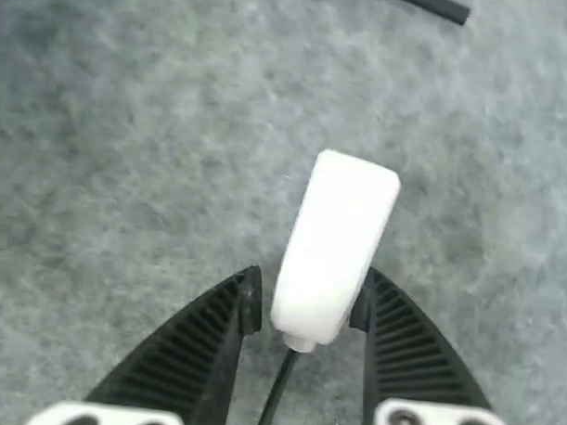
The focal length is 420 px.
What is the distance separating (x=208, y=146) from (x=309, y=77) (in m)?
0.04

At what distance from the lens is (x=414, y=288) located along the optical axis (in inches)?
5.57

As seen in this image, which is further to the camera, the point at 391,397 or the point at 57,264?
the point at 57,264

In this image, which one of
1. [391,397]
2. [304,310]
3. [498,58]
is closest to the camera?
[391,397]

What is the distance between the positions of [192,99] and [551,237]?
13.2 centimetres

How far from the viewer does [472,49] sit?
134 mm

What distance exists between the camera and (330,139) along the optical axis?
130 millimetres

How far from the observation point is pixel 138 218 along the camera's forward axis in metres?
0.12

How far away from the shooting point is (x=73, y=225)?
0.399 ft

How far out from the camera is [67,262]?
12.3cm

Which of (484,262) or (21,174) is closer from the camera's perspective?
(21,174)

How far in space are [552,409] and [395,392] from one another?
0.394ft

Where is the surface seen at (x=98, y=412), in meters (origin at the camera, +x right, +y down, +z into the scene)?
(-0.032, 0.034, 0.073)

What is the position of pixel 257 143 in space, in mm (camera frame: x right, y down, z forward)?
(-8, -21, 127)

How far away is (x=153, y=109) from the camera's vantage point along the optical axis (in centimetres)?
12.1

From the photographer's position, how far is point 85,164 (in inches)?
4.72

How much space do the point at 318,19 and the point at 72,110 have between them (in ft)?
0.24

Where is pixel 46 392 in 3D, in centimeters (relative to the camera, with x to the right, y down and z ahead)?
(-7.0, 5.3, 12.6)

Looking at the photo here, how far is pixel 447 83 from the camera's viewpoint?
134 millimetres

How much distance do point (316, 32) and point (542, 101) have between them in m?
0.08

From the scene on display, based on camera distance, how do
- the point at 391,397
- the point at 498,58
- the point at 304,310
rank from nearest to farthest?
1. the point at 391,397
2. the point at 304,310
3. the point at 498,58

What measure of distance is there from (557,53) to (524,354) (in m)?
0.11
